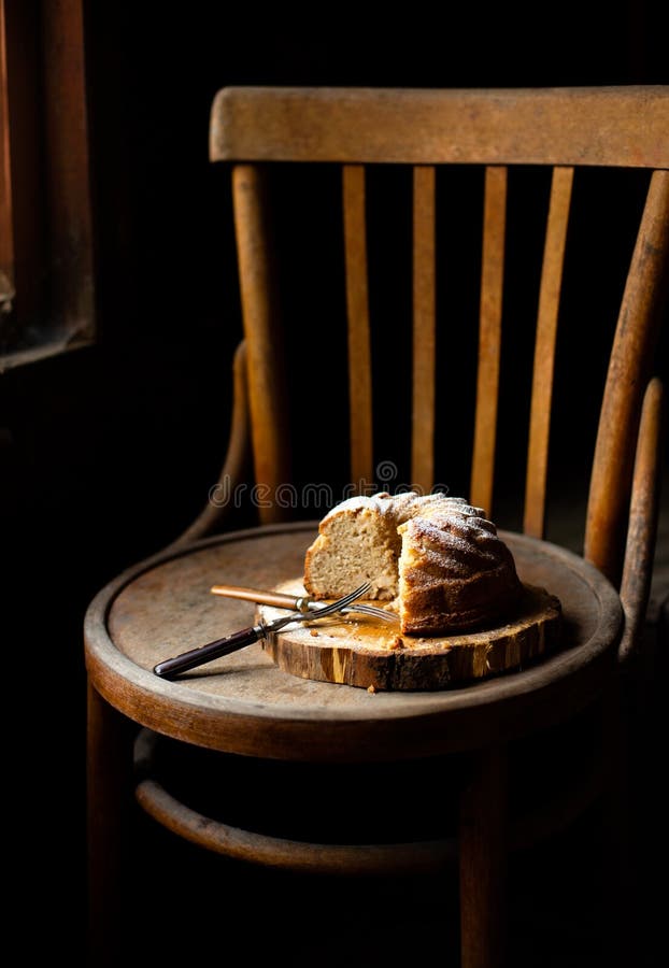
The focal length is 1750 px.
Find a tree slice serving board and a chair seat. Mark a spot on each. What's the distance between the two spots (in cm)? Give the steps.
Tree slice serving board: at (411, 654), depth ≈ 124.5 cm
Chair seat: at (326, 708), depth ≈ 122.2 cm
Gap in the image plane ≈ 7.0 cm
Depth gap = 124.5 - 122.2 = 2.3 cm
Distance = √(gap in the image plane² + depth gap²) = √(7.0² + 2.3²) = 7.4 cm
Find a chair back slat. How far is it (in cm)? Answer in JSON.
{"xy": [545, 351], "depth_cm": 161.5}
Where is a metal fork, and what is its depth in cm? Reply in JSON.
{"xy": [248, 636], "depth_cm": 130.7}
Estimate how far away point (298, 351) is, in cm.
217.7
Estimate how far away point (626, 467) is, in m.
1.568
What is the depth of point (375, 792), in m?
1.557
